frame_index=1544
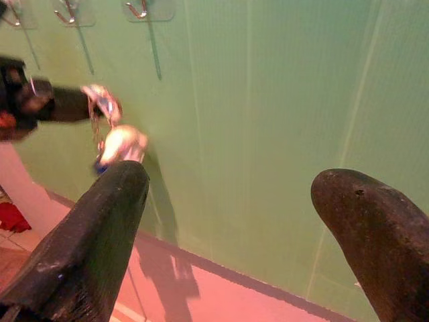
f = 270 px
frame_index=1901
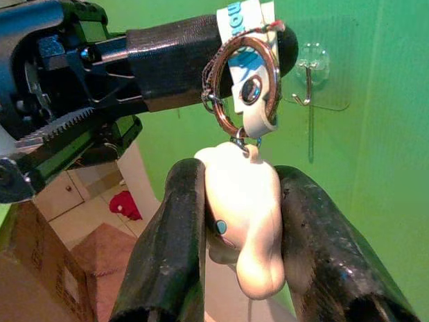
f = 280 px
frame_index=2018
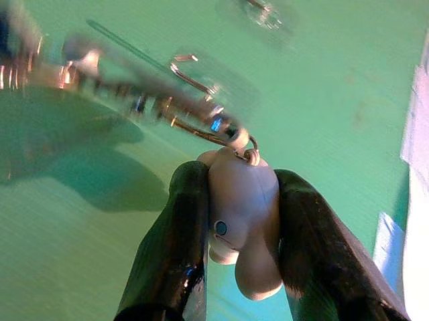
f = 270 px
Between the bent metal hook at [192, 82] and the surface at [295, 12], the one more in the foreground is the bent metal hook at [192, 82].
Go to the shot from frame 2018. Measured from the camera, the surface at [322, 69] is 0.203 m away.
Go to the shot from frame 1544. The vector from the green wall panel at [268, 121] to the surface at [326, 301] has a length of 0.214 m.
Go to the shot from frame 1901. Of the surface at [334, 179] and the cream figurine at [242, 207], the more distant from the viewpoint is the surface at [334, 179].
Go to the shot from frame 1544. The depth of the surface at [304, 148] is 0.215 m.
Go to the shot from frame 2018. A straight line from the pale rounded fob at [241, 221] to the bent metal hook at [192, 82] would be 0.102 m long.
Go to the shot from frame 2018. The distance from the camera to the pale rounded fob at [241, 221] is 0.080 m.
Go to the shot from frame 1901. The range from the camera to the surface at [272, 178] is 0.081 m.
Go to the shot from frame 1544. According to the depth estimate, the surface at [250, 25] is 0.188 m from the camera.
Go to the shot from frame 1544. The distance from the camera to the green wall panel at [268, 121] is 0.218 m.
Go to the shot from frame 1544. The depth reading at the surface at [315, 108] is 0.194 m.
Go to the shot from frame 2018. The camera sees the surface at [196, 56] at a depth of 0.169 m.
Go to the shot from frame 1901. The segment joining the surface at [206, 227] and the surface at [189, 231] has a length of 0.020 m.
